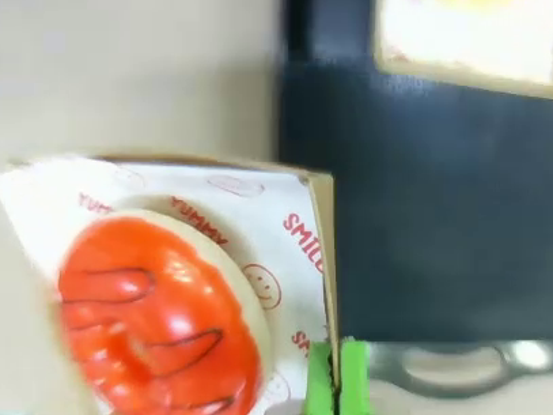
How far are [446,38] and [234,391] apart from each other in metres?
0.235

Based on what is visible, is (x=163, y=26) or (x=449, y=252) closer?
(x=163, y=26)

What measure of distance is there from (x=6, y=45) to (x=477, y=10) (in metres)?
0.324

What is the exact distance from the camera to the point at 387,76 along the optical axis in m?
0.299

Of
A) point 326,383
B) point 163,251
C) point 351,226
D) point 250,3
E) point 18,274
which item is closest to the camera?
point 326,383

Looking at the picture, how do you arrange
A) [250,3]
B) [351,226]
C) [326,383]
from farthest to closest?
[351,226] > [250,3] > [326,383]

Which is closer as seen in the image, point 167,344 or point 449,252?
point 167,344

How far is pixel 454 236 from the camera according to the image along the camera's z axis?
0.333m

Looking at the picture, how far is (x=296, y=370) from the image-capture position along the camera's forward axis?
0.518ft

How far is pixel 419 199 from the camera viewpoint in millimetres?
326

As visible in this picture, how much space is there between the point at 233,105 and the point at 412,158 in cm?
12.4

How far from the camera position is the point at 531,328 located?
1.167 ft

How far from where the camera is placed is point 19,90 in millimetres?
329

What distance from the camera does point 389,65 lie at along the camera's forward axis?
284mm

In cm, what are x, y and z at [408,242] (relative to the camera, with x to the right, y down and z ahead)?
(9.2, 2.4, 33.7)

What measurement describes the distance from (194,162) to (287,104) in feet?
0.575

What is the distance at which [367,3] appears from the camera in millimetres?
285

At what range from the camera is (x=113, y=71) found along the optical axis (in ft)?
1.050

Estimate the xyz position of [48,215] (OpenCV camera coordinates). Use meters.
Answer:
(-0.082, 0.002, 0.165)

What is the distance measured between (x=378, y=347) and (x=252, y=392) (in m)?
0.241

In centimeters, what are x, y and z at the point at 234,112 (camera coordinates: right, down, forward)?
(-2.8, -6.3, 32.3)

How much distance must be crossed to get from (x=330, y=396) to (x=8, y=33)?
0.341m

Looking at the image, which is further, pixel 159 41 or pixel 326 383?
pixel 159 41
